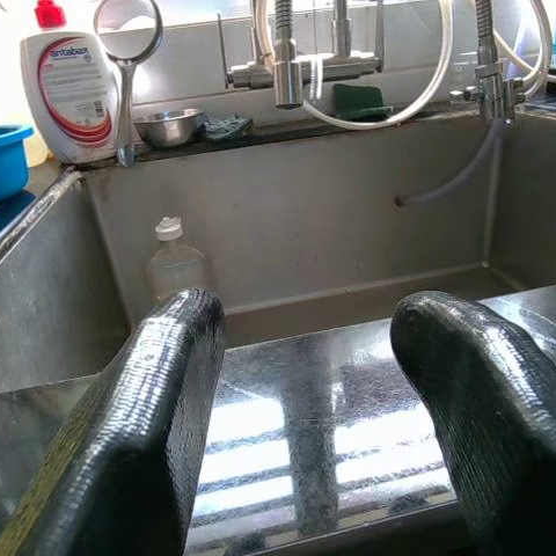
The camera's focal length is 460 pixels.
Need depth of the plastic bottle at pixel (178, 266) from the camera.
52.4 cm
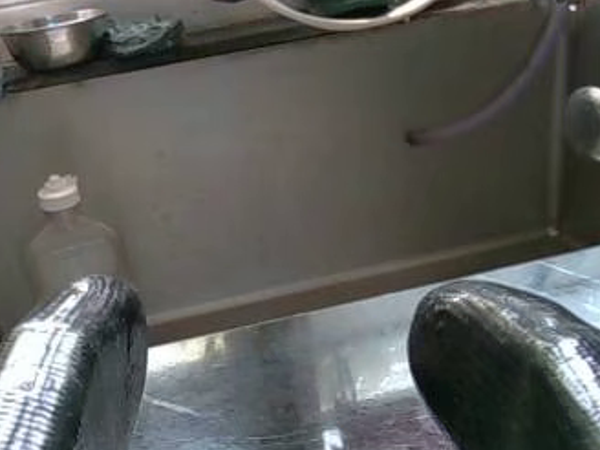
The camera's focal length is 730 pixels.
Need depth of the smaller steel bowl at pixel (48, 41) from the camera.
54.3 cm
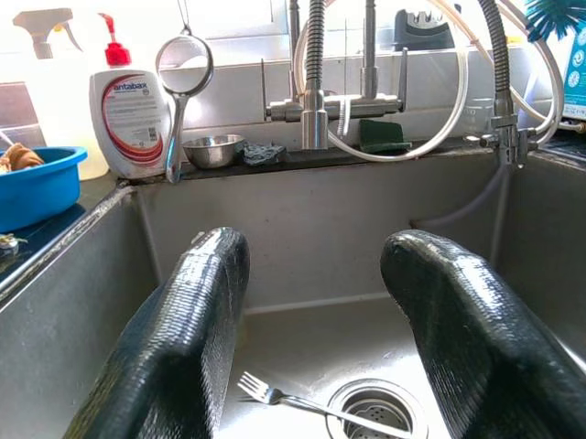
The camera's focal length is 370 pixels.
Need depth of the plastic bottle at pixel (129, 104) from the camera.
44.3 cm
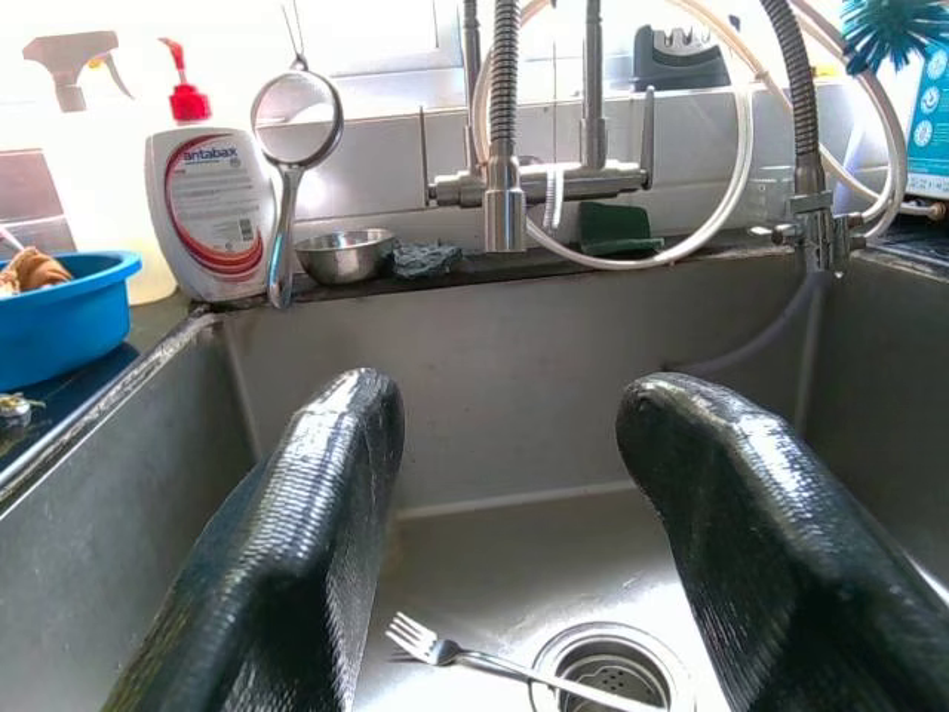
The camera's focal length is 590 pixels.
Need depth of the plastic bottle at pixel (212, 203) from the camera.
45.1 cm
